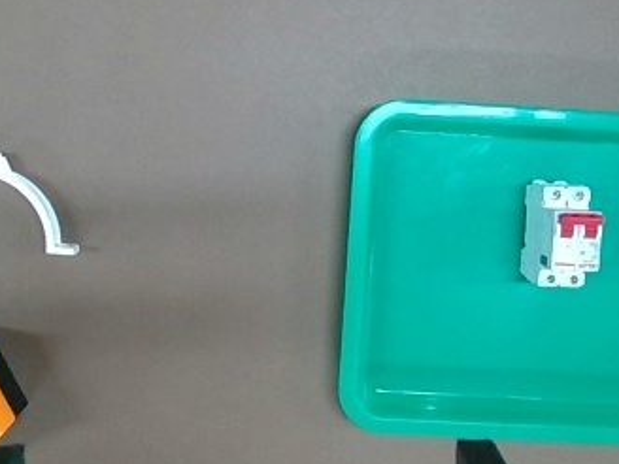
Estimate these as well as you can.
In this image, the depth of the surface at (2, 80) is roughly 55.6 centimetres.
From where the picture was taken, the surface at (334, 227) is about 58.6 centimetres away.
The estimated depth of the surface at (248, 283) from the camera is 58.9 centimetres.
